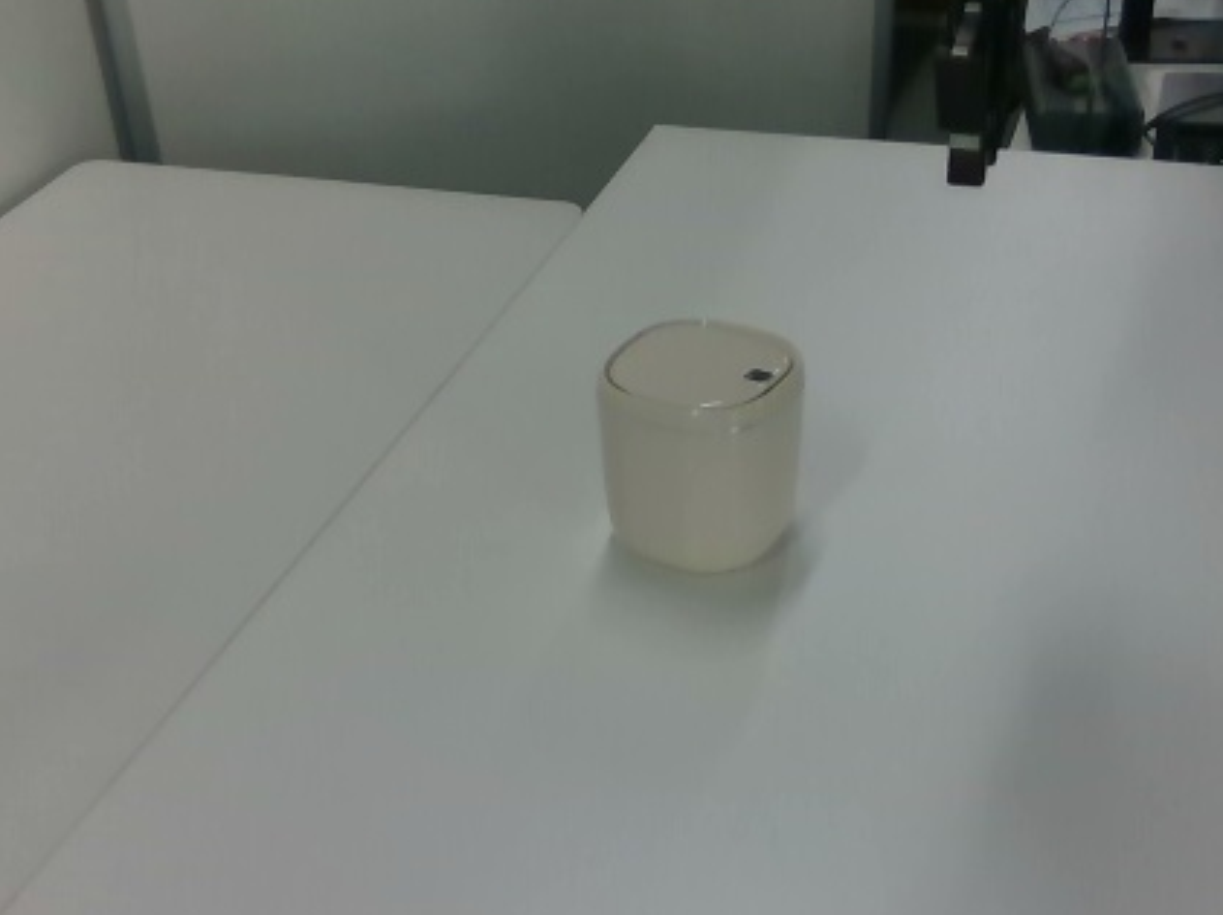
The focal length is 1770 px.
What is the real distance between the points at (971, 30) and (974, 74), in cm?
2.4
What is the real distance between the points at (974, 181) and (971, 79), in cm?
8.1
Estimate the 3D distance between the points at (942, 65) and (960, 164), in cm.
8.1
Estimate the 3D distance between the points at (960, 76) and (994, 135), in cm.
10.1
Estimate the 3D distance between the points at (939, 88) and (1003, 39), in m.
0.047
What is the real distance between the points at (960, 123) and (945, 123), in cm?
0.8
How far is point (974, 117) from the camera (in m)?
0.968
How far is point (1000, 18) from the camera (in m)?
0.961
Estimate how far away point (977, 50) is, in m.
0.932
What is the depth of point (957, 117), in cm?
97.8
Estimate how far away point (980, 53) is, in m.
0.932
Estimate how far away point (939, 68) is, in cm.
94.5
